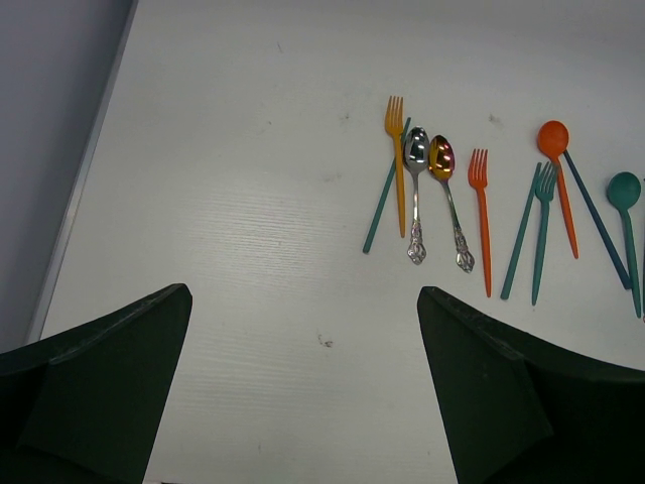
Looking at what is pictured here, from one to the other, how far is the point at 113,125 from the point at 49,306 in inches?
8.41

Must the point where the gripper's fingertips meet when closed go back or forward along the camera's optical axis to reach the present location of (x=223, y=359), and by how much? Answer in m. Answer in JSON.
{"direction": "forward", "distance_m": 0.244}

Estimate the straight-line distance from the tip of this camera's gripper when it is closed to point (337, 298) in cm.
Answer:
27.4

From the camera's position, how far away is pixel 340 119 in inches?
18.97

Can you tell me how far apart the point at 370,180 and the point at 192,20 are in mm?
316

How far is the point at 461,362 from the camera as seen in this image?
106 mm

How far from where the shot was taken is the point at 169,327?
13.0 cm

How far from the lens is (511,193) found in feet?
1.550

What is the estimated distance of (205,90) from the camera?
0.478m

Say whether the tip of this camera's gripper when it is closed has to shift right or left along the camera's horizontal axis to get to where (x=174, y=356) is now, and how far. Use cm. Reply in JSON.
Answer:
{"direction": "left", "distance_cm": 4.4}

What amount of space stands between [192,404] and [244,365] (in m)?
0.060

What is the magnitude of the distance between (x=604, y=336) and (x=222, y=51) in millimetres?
563

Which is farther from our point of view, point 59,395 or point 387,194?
point 387,194

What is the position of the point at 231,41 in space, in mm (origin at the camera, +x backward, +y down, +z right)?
(-502, -265, -112)

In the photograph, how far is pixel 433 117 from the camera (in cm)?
49.4

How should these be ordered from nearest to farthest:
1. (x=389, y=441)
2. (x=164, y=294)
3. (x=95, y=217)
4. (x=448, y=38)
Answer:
(x=164, y=294), (x=389, y=441), (x=95, y=217), (x=448, y=38)

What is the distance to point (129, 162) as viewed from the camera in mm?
445

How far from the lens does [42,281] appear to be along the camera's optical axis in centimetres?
42.2

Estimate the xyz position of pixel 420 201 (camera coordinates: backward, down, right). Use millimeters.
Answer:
(-460, -55, 120)

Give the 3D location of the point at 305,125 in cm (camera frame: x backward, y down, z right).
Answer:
(-47.6, -14.9, -1.5)

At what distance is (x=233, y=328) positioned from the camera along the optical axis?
1.321ft

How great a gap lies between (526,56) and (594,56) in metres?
0.100

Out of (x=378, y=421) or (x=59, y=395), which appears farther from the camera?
(x=378, y=421)

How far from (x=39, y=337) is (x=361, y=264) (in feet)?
1.101

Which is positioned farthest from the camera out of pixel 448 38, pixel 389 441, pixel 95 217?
pixel 448 38

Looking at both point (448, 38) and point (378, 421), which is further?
point (448, 38)

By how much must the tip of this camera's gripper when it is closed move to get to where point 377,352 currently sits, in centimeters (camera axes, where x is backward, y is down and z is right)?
(-25.8, 9.0, 6.7)
